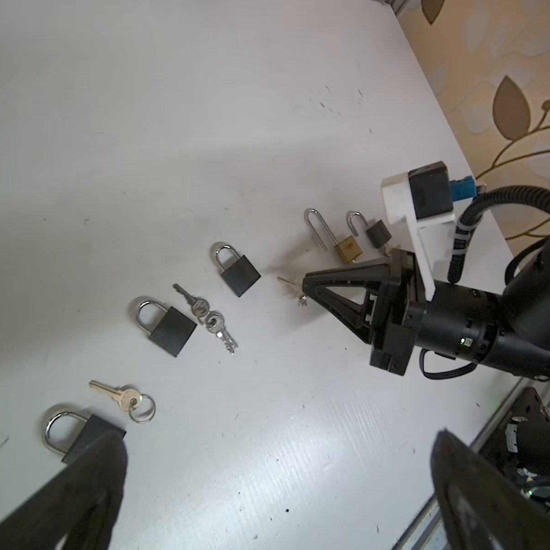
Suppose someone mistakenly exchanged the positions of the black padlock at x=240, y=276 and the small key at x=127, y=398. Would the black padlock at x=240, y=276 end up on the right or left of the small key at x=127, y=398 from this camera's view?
Left

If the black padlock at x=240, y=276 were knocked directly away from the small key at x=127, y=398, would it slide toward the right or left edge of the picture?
Right

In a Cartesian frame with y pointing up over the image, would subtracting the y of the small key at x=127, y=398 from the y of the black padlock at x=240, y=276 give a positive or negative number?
Positive

